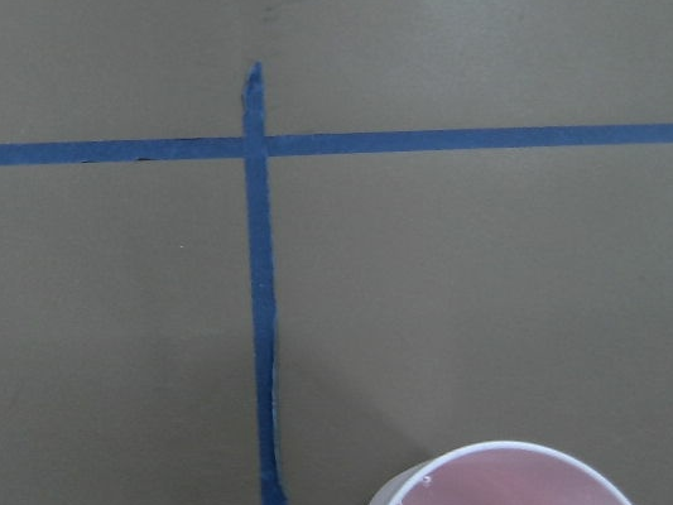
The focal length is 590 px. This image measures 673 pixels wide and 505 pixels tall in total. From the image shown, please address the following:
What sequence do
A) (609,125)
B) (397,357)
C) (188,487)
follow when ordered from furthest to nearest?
(609,125), (397,357), (188,487)

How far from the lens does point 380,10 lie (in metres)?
0.286

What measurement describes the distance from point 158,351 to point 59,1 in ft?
0.551

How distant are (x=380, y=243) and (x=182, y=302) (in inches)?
3.42

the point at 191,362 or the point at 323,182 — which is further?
the point at 323,182

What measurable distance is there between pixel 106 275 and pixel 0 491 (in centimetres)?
8.9

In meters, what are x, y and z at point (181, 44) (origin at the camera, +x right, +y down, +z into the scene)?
(-0.071, -0.095, 0.269)

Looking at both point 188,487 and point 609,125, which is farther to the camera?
point 609,125

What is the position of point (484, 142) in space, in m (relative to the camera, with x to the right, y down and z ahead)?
(0.068, -0.051, 0.273)

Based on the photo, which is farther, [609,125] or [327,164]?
[609,125]

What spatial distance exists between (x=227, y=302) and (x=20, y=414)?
0.089 meters

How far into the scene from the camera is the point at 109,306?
9.24 inches

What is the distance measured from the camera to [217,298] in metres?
0.240

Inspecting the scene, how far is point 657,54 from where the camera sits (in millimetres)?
297

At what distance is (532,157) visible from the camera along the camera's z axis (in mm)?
273

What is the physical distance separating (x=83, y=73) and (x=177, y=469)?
174 mm

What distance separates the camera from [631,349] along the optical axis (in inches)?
9.97

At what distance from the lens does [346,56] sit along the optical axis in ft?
0.909

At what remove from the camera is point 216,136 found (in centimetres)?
25.9

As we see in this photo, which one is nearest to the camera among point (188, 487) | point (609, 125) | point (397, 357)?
point (188, 487)

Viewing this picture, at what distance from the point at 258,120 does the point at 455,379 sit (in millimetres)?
141

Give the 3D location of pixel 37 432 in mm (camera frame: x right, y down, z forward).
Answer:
(-114, 69, 219)

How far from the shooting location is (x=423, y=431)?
234mm
